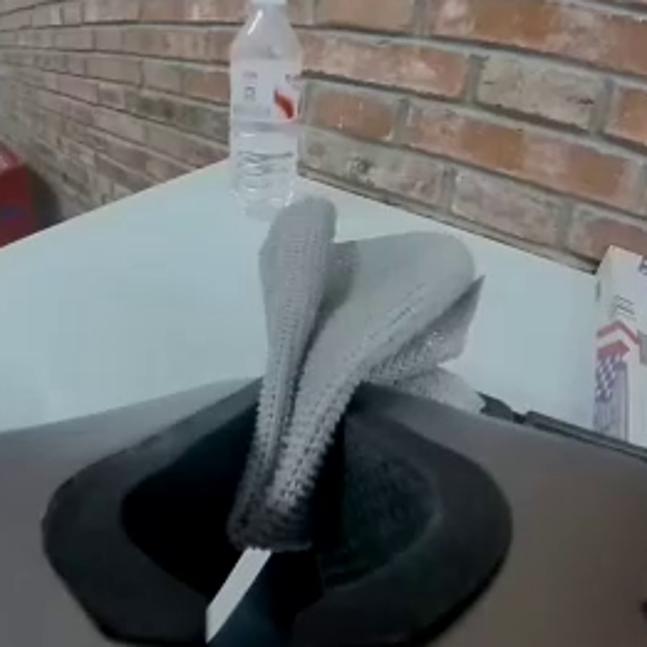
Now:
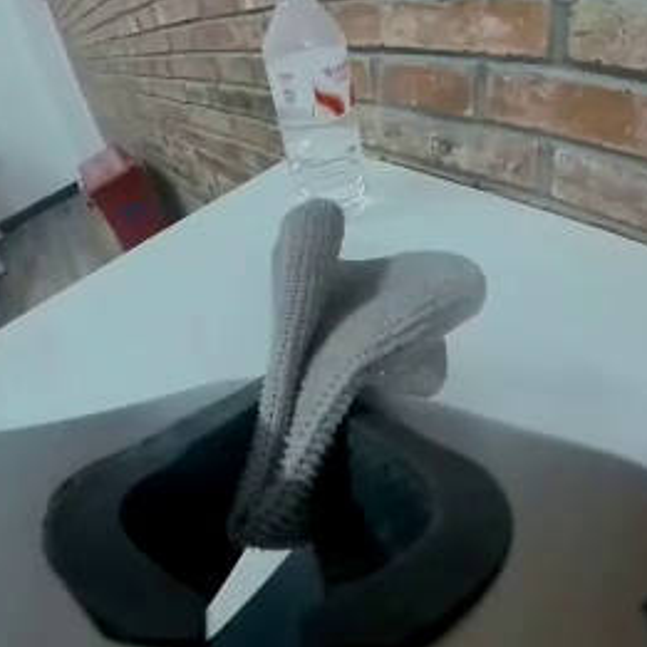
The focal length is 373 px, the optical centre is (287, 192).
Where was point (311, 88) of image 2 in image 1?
[271, 89]
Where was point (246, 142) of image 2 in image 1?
[158, 151]
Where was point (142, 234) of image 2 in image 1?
[21, 233]
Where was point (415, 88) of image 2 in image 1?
[343, 113]
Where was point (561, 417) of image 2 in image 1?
[484, 368]
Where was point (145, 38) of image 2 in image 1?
[65, 32]
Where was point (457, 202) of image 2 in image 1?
[371, 213]
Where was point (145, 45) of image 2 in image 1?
[62, 40]
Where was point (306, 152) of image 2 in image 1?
[252, 149]
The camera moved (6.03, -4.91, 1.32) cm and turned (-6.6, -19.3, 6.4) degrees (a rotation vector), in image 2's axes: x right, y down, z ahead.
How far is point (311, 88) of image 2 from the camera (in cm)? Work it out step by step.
Same point in image 1: (271, 89)
Lens distortion: small
With the camera's turn undone = (271, 89) rotated by (6.6, 19.3, -6.4) degrees = (387, 31)
Disparity in x = 387 - 311 = 76 px
Pixels from centre = 387 - 287 = 100 px
Depth = (focal length * move right - pixels from centre * move ahead) / disparity = (373 * 6.03 - 100 * 1.32) / 76 = (2249.19 - 132) / 76 = 2117.19 / 76 = 27.9 cm
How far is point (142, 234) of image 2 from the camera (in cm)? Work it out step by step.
Same point in image 1: (21, 233)
Lens distortion: too large to triangulate
Depth by eye ~ 135.6 cm
